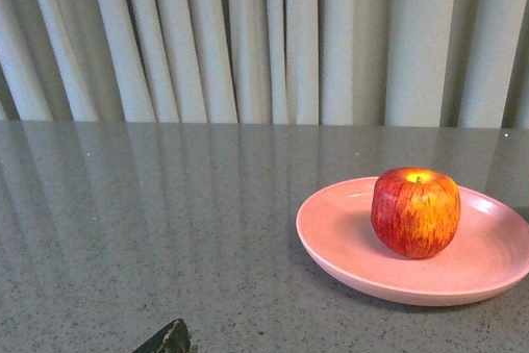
Should you shift left or right to be lined up with the apple? Right.
distance from fingertips to the plate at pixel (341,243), in centimeters? No need to be exact. 25 centimetres.
how far do I still have to push forward to be even with the apple
Report lengths in centimeters. No need to be exact. 18 centimetres.
